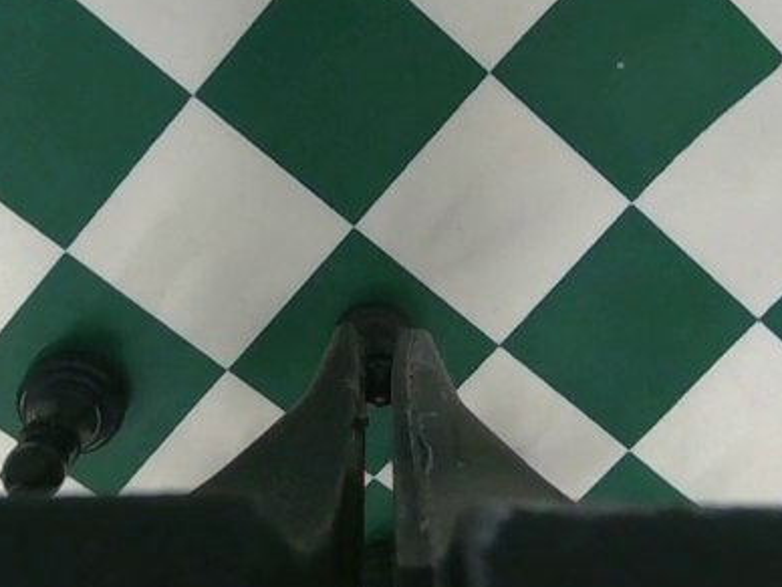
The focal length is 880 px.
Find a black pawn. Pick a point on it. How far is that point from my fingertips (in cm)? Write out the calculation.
Where the fingertips would meet: at (386, 347), depth ≈ 14.9 cm
Black pawn: at (71, 400), depth ≈ 15.6 cm
Forward = object depth - fingertip depth = 15.6 - 14.9 = 0.7 cm
Right of the fingertips ≈ -5.7 cm
Down from the fingertips ≈ 1.1 cm
Straight-line distance = √(forward² + right² + down²) = √(0.7² + (-5.7)² + 1.1²) = 5.8 cm
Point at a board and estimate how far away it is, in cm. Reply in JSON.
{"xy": [154, 49], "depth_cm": 15.0}
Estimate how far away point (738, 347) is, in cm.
17.4
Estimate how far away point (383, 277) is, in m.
0.16
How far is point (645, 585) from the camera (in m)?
0.03
